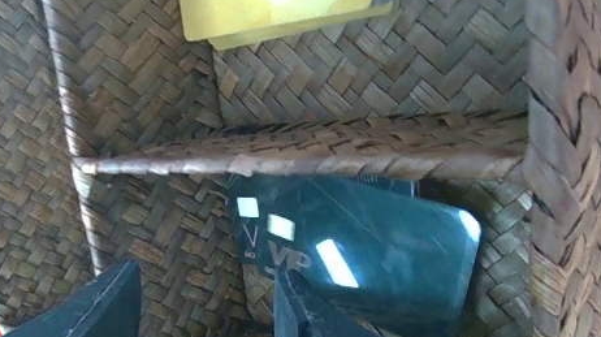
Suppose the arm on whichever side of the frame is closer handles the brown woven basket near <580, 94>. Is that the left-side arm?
No
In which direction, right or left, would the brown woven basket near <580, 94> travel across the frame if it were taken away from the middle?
Right
